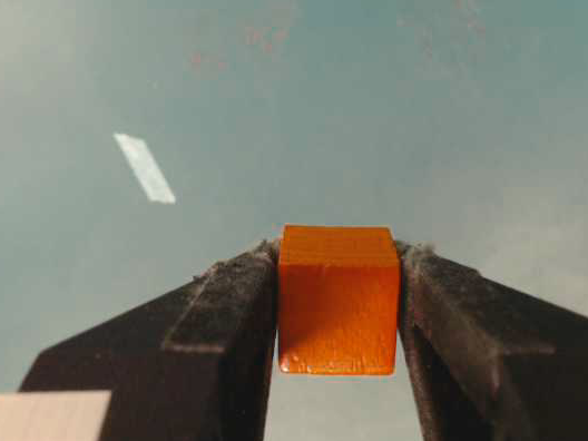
Give the depth of the orange block at (337, 311) relative to the camera. Report lengths in centimetres. A rough figure will do. Number only. 13
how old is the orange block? Can't tell the block's age from a photo.
what is distance of point (366, 359) to the camera
Report lengths in centimetres. A rough figure will do. Number only. 13
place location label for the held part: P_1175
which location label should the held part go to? Location P_1175
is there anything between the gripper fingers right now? Yes, there's a block between them.
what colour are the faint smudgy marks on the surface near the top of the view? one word Red
